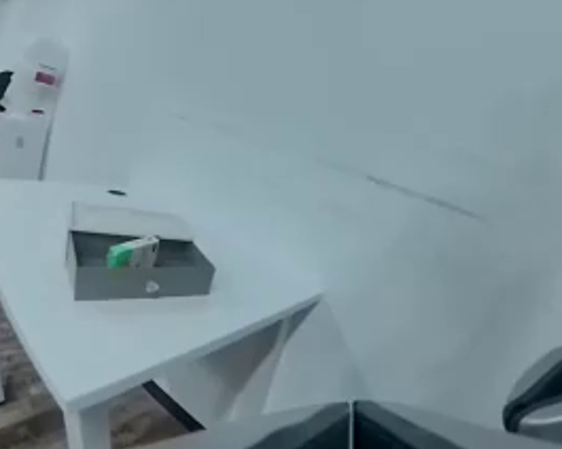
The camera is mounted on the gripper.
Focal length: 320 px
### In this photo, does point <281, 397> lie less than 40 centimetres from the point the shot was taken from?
no

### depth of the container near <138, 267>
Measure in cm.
Maybe 50.7 centimetres.

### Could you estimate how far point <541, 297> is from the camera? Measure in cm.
Estimated at 51.0 centimetres.

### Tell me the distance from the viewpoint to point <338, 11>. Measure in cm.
Roughly 77.5 centimetres from the viewpoint.

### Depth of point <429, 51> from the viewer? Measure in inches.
About 25.4 inches.

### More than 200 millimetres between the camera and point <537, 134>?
yes

